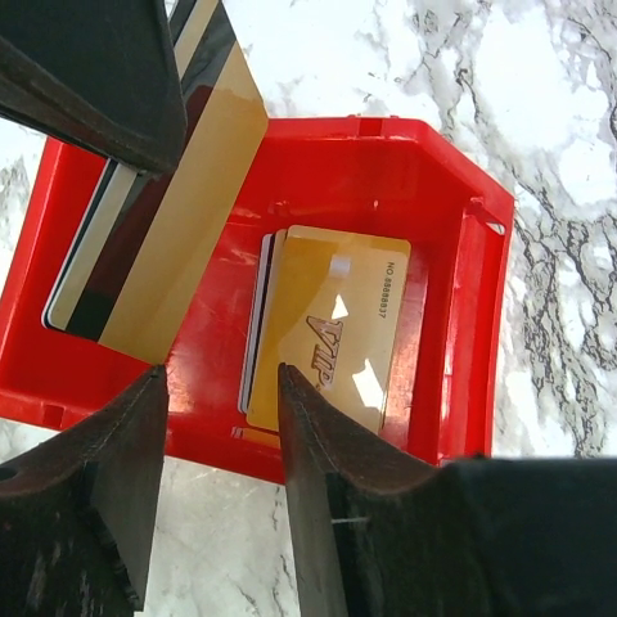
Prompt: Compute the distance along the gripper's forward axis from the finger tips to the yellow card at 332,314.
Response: roughly 2.3 in

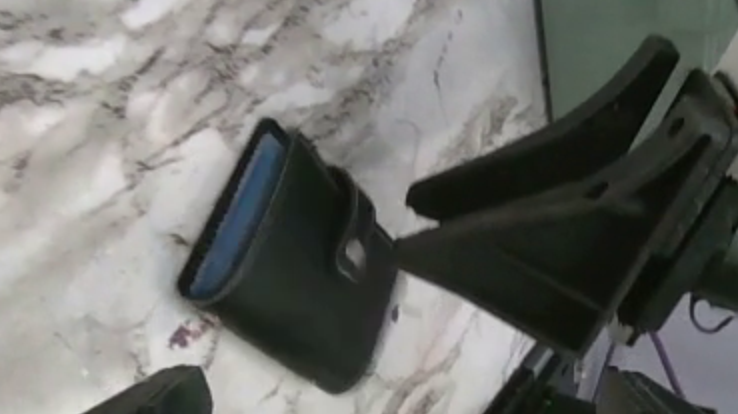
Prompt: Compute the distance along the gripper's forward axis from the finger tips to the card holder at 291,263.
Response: roughly 4.2 in

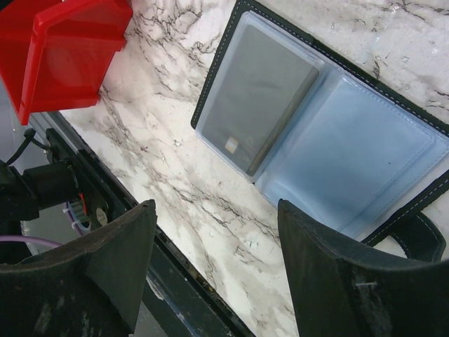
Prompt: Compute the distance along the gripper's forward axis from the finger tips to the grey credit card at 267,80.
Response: roughly 2.7 in

